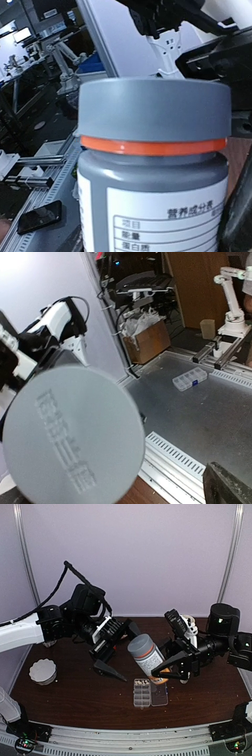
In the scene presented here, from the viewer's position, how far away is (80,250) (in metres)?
0.077

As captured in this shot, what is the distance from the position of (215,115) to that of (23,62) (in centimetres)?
422.3

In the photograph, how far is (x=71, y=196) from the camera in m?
0.643

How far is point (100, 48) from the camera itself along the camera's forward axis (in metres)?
0.730

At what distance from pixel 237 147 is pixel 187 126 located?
0.575m

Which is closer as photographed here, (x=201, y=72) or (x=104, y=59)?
(x=201, y=72)

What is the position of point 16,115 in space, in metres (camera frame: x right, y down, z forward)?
(-1.820, -0.162, 3.484)

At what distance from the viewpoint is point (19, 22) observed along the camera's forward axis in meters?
3.968

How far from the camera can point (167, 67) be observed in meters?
0.454

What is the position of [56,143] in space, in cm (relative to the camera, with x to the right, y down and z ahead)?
(-45.8, 11.8, 144.3)

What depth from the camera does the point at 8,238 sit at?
578 millimetres

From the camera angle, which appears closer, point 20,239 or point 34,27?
point 20,239

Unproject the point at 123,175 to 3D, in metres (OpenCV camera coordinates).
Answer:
(-0.001, 0.012, 0.054)

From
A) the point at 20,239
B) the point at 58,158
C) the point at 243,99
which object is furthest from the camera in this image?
the point at 58,158

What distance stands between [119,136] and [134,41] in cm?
69.5

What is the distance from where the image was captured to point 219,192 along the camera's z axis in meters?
0.059

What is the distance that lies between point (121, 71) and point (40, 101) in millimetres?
3739

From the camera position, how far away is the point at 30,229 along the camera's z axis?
1.864 feet

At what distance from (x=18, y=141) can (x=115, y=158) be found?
10.871ft

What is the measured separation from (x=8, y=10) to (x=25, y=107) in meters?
2.153

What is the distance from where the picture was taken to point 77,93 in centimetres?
108.1

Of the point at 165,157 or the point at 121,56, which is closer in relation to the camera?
the point at 165,157

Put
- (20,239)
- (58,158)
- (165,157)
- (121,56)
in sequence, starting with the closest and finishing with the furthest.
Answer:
(165,157) → (20,239) → (121,56) → (58,158)
